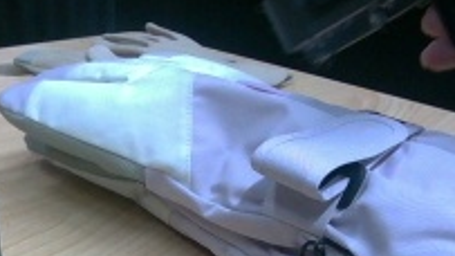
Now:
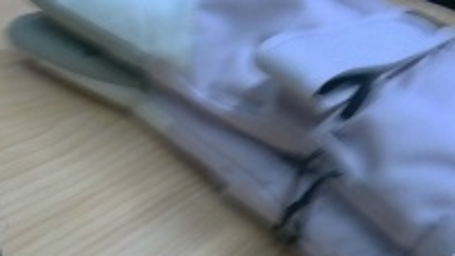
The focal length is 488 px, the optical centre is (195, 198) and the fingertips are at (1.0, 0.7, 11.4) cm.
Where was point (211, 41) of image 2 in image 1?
[207, 149]
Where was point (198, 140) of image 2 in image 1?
[199, 228]
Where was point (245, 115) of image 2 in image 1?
[246, 214]
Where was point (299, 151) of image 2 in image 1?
[301, 242]
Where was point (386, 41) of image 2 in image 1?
[365, 137]
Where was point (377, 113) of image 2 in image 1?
[371, 200]
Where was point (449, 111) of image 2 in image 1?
[434, 192]
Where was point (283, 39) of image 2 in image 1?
[276, 142]
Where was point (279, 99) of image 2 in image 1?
[277, 197]
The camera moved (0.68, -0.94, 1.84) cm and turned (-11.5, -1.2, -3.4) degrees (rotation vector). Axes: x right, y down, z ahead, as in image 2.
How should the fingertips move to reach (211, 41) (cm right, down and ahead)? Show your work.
Same point in image 1: (207, 149)
Lens distortion: small
Without the rotation = (207, 149) rotated by (11.5, 1.2, 3.4) degrees = (224, 48)
Shift in x = 224 − 211 = 13 px
Pixels from centre = 224 − 195 = 29 px
Depth = (focal length × move right − pixels from centre × move ahead) / shift = (488 × 0.68 − 29 × 1.84) / 13 = (331.84 − 53.36) / 13 = 278.48 / 13 = 21.4 cm
Right of the camera = (x − centre x) × depth / focal length = (211 − 195) × 21.4 / 488 = 0.7 cm
Down from the camera = (y − centre y) × depth / focal length = (41 − 198) × 21.4 / 488 = -6.9 cm
From the fingertips = (right, down, depth) − fingertips = (0.7, -6.9, 21.4) − (1.0, 0.7, 11.4) = (-0.3, -7.6, 10.0) cm
Between the fingers? no
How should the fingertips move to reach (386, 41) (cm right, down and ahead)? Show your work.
Same point in image 1: (365, 137)
Lens distortion: small
Without the rotation = (365, 137) rotated by (11.5, 1.2, 3.4) degrees = (391, 44)
Shift in x = 391 − 386 = 5 px, too small to triangulate
Depth ≈ 17.3 cm
Right of the camera = (x − centre x) × depth / focal length = (386 − 195) × 17.3 / 488 = 6.8 cm
Down from the camera = (y − centre y) × depth / focal length = (41 − 198) × 17.3 / 488 = -5.6 cm
From the fingertips = (right, down, depth) − fingertips = (6.8, -5.6, 17.3) − (1.0, 0.7, 11.4) = (5.8, -6.3, 5.9) cm
Between the fingers? no
